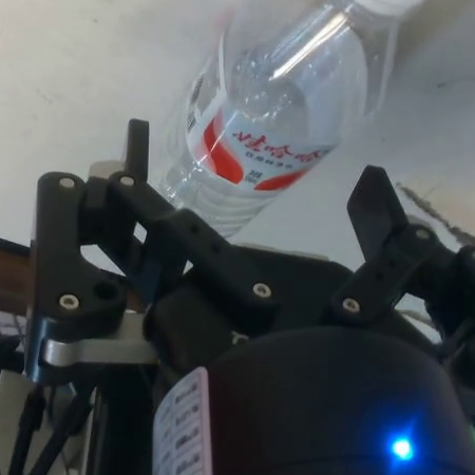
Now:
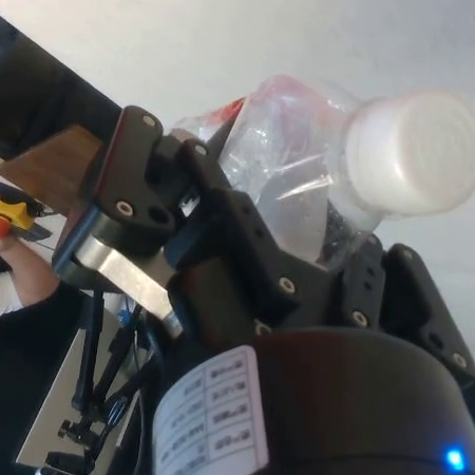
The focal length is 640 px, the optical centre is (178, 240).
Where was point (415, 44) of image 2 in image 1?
[65, 71]
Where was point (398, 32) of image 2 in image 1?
[36, 62]
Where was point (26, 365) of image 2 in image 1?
hidden
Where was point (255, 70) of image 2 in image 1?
out of view
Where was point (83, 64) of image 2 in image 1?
out of view
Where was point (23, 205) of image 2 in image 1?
out of view
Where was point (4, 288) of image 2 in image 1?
out of view
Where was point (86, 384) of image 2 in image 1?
out of view
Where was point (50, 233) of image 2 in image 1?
out of view
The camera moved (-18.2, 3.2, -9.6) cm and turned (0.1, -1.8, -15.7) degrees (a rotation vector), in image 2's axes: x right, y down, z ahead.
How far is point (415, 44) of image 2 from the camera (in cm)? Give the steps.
In image 1: (65, 71)
Lens distortion: small
Without the rotation = (65, 71) rotated by (-0.1, 1.8, 15.7) degrees = (135, 51)
Parallax in x = 135 - 415 = -280 px
Pixels from centre = 135 - 178 = -43 px
Depth = (focal length * move right - pixels from centre * move ahead) / parallax = (640 * (-18.2) - (-43) * (-9.6)) / (-280) = (-11648 - 412.8) / (-280) = -12060.8 / (-280) = 43.1 cm
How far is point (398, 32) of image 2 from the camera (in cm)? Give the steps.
In image 1: (36, 62)
Lens distortion: small
Without the rotation = (36, 62) rotated by (-0.1, 1.8, 15.7) degrees = (110, 35)
Parallax in x = 110 - 398 = -288 px
Pixels from centre = 110 - 178 = -68 px
Depth = (focal length * move right - pixels from centre * move ahead) / parallax = (640 * (-18.2) - (-68) * (-9.6)) / (-288) = (-11648 - 652.8) / (-288) = -12300.8 / (-288) = 42.7 cm
